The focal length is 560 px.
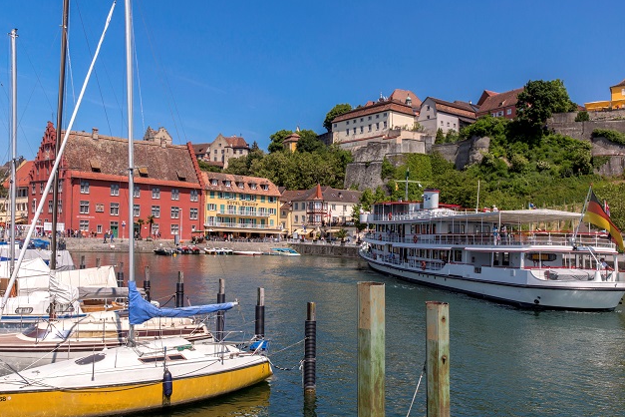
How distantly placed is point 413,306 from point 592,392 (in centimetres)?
1830

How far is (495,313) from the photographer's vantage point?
35487 millimetres

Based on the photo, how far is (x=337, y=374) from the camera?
69.3 ft

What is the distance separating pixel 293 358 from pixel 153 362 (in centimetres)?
745

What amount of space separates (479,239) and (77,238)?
5682 centimetres

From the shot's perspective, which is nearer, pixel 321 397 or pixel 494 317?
pixel 321 397

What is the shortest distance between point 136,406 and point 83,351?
13.1 ft

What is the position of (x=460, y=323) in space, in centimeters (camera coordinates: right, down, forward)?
(825, 645, 3166)

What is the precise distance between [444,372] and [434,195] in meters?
42.3

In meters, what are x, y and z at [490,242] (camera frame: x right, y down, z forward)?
(13.24, 2.56, 42.07)

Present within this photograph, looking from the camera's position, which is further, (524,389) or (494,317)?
(494,317)

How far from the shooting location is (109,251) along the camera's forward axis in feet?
255

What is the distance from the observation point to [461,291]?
1751 inches

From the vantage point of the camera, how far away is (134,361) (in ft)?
55.4

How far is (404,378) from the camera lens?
2077 centimetres

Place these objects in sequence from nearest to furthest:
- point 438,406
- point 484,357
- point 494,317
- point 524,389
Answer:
point 438,406
point 524,389
point 484,357
point 494,317

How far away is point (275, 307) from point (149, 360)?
1911 cm

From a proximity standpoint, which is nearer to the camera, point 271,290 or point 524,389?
point 524,389

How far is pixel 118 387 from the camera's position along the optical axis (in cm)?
1588

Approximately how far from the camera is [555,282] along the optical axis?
118 ft

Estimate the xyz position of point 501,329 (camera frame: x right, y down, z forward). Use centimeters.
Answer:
(1020, 653, 3054)

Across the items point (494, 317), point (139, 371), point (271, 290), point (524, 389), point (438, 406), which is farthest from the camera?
point (271, 290)

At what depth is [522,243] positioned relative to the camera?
38.9m
